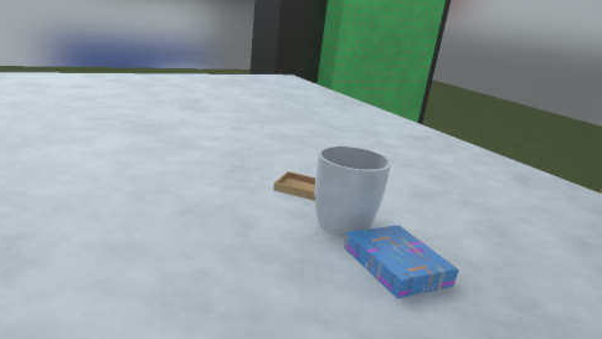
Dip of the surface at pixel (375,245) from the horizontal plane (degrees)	0°
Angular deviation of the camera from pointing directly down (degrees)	70°
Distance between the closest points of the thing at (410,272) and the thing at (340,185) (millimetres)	12 millimeters
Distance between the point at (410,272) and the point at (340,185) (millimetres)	104 millimeters
